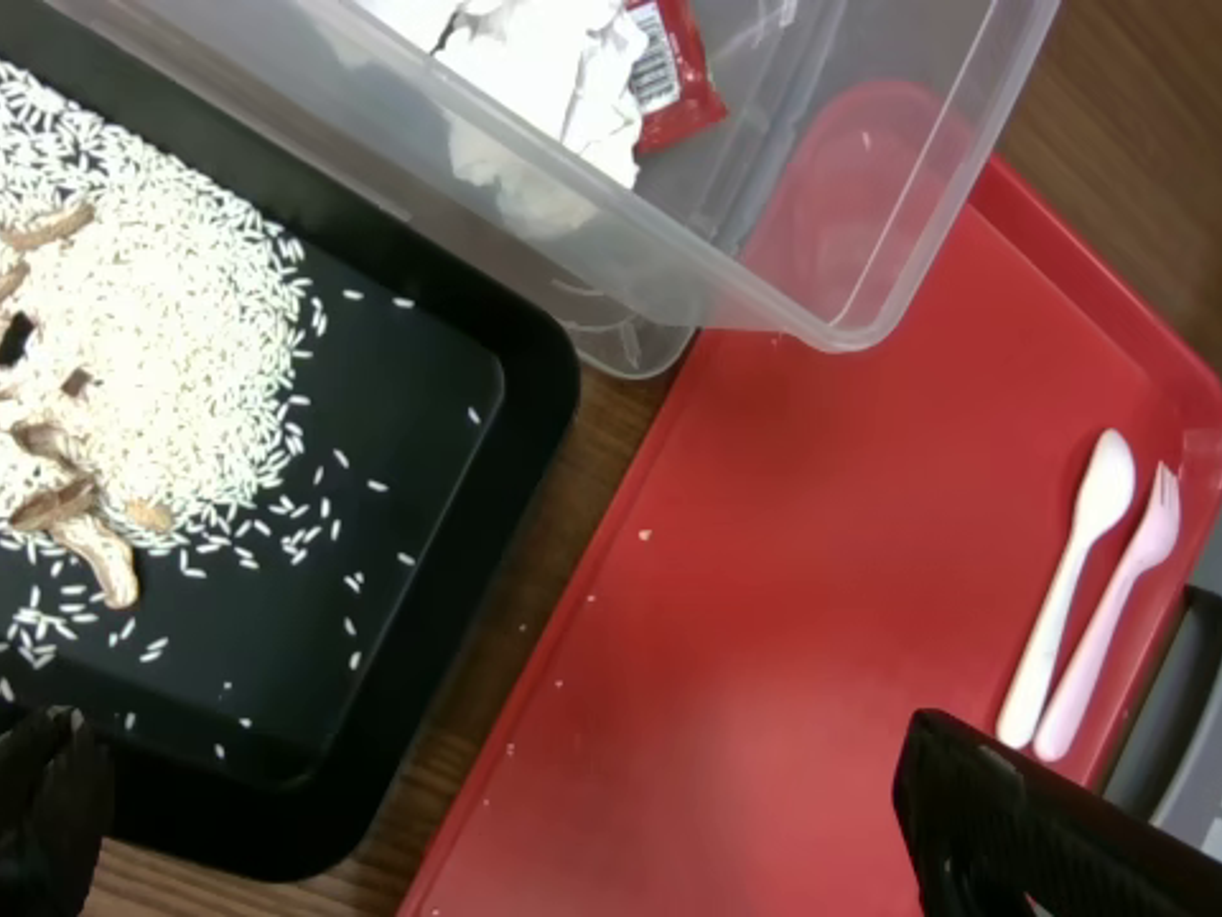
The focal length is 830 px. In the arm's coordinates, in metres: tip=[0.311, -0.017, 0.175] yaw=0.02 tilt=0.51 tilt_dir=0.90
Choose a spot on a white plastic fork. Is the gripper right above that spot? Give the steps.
White plastic fork: at (1159, 523)
Spot straight below the gripper: (309, 526)
Error right in the picture: about 0.406 m
Error up in the picture: about -0.014 m
Picture right, in the arm's axes = (cos(yaw), sin(yaw)) = (cos(0.02), sin(0.02)) = (1.000, 0.020)
Picture up, in the arm's axes = (-sin(yaw), cos(yaw)) = (-0.020, 1.000)
Move = error right * picture right + error up * picture up = 0.406 * (1.000, 0.020) + (-0.014) * (-0.020, 1.000) = (0.406, -0.006) m
New position = tip + move = (0.311, -0.017) + (0.406, -0.006) = (0.717, -0.023) m
Distance to move = sqrt(0.406^2 + (-0.006)^2) = 0.406 m
Lined up (within 0.02 m)? 0.406 >= 0.02, so no
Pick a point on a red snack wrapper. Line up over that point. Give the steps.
Red snack wrapper: at (681, 103)
Spot straight below the gripper: (309, 526)
Error right in the picture: about 0.126 m
Error up in the picture: about 0.147 m
Picture right, in the arm's axes = (cos(yaw), sin(yaw)) = (cos(0.02), sin(0.02)) = (1.000, 0.020)
Picture up, in the arm's axes = (-sin(yaw), cos(yaw)) = (-0.020, 1.000)
Move = error right * picture right + error up * picture up = 0.126 * (1.000, 0.020) + 0.147 * (-0.020, 1.000) = (0.123, 0.150) m
New position = tip + move = (0.311, -0.017) + (0.123, 0.150) = (0.434, 0.133) m
Distance to move = sqrt(0.123^2 + 0.150^2) = 0.194 m
Lined up before the move (within 0.02 m)? 0.194 >= 0.02, so no
